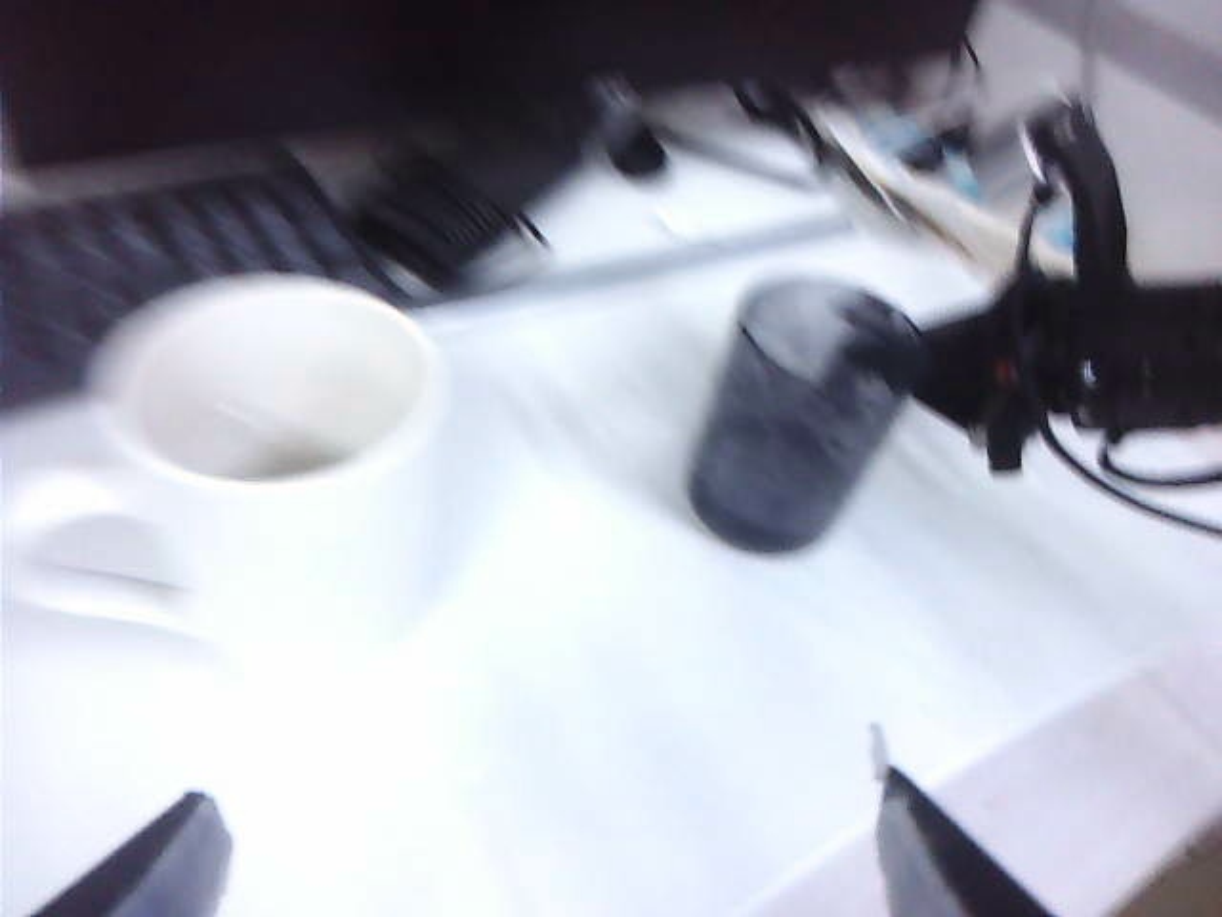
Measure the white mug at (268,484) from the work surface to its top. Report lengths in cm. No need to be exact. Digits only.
12

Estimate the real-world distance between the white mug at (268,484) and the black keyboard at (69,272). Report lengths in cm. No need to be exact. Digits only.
26

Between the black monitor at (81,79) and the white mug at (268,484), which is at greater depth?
black monitor

